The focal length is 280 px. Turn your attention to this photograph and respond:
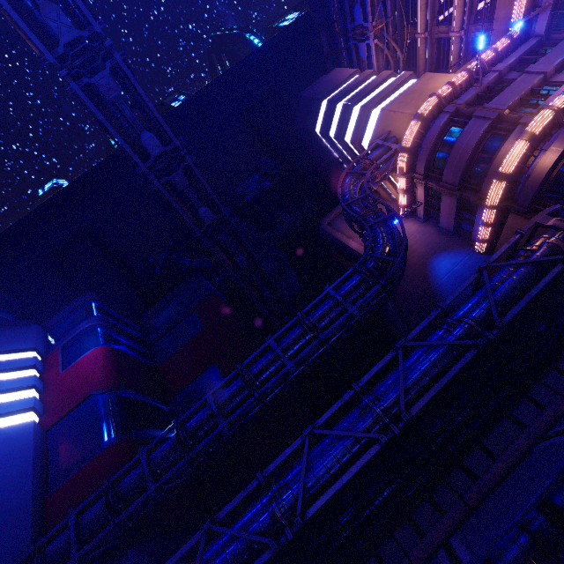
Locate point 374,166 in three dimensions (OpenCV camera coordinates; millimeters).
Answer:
(7741, -9666, 23703)

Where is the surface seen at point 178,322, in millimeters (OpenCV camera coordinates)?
(-13219, 5119, 36000)

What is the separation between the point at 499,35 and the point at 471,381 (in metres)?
31.5

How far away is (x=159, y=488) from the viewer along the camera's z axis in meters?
16.2

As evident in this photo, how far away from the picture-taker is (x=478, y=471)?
9.71 m

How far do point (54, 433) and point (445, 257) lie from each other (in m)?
36.1

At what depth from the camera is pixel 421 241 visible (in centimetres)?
2630

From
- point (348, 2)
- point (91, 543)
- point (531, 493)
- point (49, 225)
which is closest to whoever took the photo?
point (531, 493)

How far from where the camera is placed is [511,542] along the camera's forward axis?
28.8ft

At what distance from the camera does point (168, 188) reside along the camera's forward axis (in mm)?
16531

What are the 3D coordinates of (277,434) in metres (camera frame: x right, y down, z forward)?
(-0.41, 13.06, 24.09)

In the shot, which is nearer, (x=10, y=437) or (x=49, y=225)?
(x=10, y=437)

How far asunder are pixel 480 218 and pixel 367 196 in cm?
873

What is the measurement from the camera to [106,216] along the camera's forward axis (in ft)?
189

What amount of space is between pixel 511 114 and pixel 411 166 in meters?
6.98

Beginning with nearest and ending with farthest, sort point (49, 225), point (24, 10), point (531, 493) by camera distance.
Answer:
1. point (531, 493)
2. point (24, 10)
3. point (49, 225)

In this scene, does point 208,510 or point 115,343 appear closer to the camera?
point 208,510

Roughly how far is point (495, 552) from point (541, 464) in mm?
4459

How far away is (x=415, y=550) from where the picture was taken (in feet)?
30.1

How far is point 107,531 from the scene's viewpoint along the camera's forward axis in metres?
15.0

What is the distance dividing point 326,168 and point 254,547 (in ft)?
120

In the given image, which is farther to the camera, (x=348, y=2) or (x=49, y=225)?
(x=49, y=225)

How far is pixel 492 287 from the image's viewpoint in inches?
492
